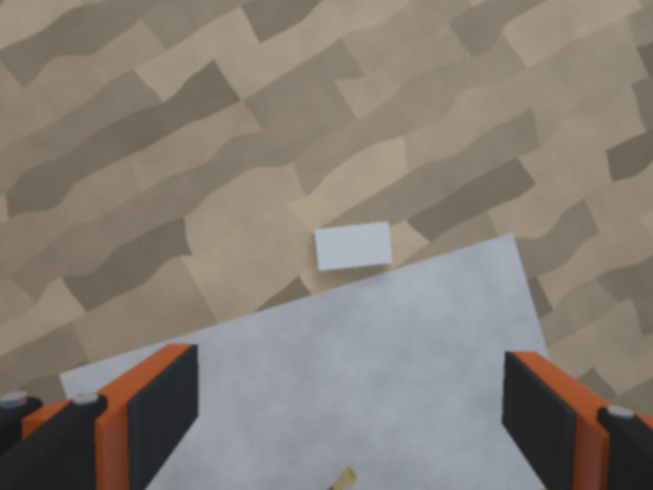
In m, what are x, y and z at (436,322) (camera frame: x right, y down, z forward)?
(0.095, 0.067, 0.391)

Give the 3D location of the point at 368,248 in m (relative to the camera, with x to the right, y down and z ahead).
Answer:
(0.035, 0.003, 0.371)

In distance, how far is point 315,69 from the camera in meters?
0.382

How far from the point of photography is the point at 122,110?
38.7cm

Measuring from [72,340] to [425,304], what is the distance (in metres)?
0.304

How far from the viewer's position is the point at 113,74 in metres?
0.386

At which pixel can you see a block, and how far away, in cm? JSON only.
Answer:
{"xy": [353, 245], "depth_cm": 37.1}

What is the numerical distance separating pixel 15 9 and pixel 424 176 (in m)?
0.368

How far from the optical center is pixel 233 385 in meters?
0.398

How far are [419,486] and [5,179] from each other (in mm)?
442

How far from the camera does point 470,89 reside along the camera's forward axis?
381 millimetres

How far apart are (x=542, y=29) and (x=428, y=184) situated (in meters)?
0.162

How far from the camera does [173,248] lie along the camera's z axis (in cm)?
39.3

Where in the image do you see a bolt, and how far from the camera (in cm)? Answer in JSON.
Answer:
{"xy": [338, 486], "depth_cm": 39.1}

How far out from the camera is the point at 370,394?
396mm

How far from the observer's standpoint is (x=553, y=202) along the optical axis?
0.384 meters
